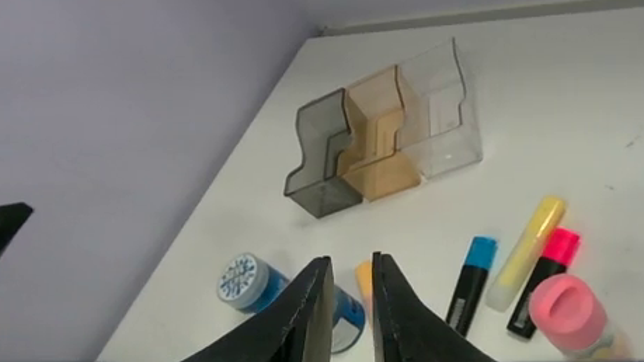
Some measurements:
> gripper has to go left to reach the yellow highlighter at (507, 284)? (Y/N)
N
> How much farther forward along the tool axis is the blue-black highlighter at (479, 260) than the fingertips?
21.3 centimeters
> how far do the fingers have to go forward to get to the yellow highlighter at (507, 284)
18.0 centimeters
> How big is the sideways gap from the hand to the blue-black highlighter at (479, 260), and which way?
right: 11.0 centimeters
